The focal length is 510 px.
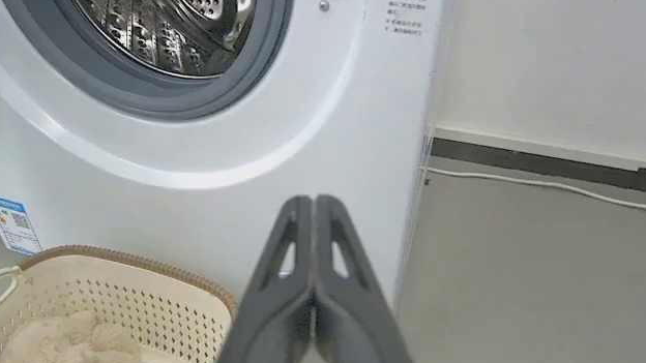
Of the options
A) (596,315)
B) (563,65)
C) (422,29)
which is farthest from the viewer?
(563,65)

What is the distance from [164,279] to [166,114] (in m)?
0.20

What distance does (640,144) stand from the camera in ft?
3.13

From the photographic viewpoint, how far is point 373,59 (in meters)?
0.43

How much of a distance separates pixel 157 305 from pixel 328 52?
0.39 m

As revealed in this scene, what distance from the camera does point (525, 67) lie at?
93.8cm

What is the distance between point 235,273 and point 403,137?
29.9 centimetres

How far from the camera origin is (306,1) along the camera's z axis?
441 mm

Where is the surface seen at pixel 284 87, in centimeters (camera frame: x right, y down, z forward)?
(-3.9, -9.2, 49.5)

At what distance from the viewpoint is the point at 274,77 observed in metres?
0.49

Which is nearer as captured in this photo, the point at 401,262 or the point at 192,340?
the point at 401,262

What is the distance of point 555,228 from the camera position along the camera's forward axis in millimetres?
924

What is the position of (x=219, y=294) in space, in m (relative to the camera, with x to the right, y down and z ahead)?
(-0.117, 0.126, 0.570)

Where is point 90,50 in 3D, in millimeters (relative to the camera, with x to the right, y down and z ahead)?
(-277, -157, 591)

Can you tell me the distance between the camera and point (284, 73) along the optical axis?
48.7 centimetres

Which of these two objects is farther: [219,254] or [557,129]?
[557,129]

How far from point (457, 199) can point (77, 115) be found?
0.69 m

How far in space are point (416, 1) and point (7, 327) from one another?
573 millimetres

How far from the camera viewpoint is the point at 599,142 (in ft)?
3.20

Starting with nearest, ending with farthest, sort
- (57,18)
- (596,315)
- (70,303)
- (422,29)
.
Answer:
(422,29)
(57,18)
(70,303)
(596,315)

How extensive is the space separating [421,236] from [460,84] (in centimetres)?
31.1

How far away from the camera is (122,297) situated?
64.1cm

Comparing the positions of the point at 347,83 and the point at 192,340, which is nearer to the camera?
the point at 347,83
